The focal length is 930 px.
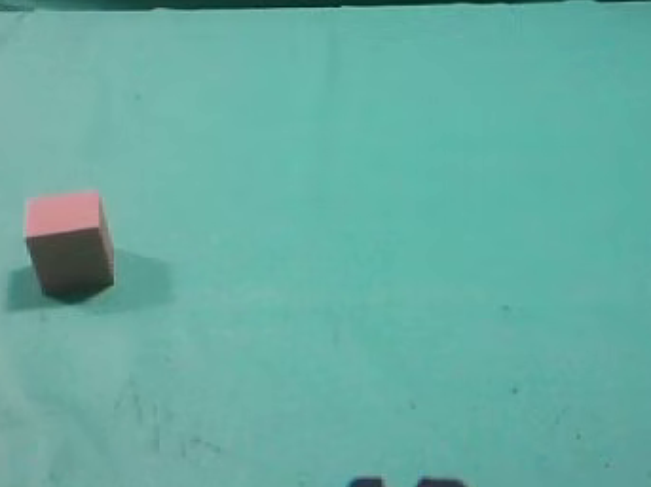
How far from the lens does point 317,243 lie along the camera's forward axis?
1.458 ft

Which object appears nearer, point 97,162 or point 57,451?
point 57,451

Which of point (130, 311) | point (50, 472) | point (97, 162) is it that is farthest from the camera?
point (97, 162)

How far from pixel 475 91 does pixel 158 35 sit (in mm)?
245

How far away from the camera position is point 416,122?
1.802ft

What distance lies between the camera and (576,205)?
45.8cm

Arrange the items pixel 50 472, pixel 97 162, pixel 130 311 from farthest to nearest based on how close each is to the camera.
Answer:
pixel 97 162, pixel 130 311, pixel 50 472

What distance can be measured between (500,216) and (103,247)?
0.612 ft

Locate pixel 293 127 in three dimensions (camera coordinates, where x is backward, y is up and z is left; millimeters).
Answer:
(-552, 68, 18)

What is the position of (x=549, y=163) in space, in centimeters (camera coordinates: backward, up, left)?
(-49.5, 4.3, -12.0)

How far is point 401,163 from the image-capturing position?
19.92 inches

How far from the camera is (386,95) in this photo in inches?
22.93

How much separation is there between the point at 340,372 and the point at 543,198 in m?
0.163

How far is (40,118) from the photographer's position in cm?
58.4

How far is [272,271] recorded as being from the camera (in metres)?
0.427

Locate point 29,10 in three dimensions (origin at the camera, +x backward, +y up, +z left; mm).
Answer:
(-754, 179, 226)

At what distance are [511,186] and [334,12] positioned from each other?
0.286 meters

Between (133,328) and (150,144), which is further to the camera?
(150,144)

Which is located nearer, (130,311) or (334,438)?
(334,438)

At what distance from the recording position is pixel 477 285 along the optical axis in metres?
0.407

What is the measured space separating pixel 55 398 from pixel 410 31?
0.406 m

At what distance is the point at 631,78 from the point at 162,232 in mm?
310

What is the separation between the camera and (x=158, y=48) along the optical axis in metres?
0.668
